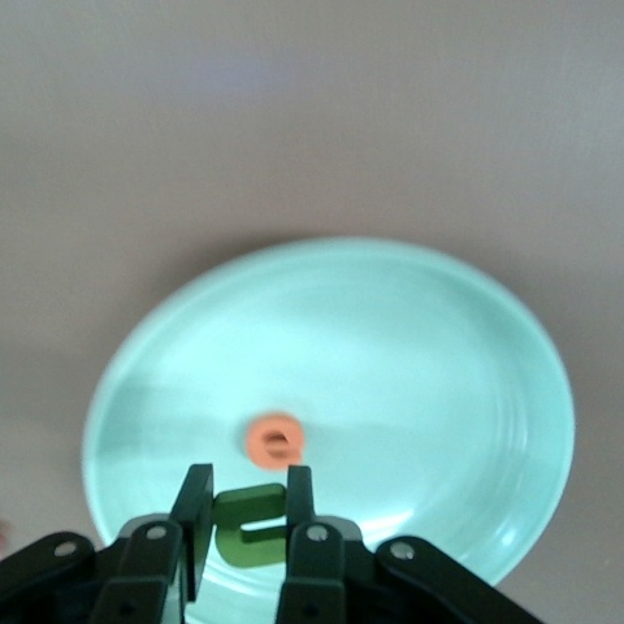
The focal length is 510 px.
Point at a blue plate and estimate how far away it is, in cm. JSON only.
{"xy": [421, 382], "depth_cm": 21.4}
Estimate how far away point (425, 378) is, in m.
0.213
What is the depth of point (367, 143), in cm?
18.4
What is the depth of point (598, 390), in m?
0.226
